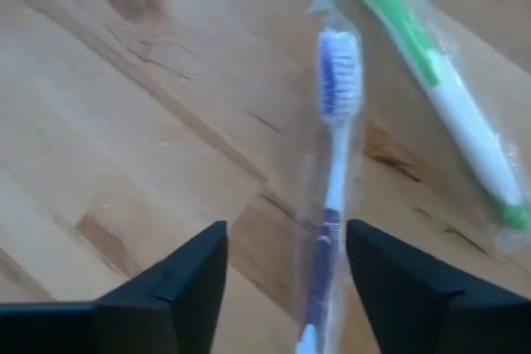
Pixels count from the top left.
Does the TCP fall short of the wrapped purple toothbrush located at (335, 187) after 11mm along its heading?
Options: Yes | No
Yes
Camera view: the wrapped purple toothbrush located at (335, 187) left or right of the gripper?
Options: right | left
right
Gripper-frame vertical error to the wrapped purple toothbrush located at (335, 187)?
6mm up
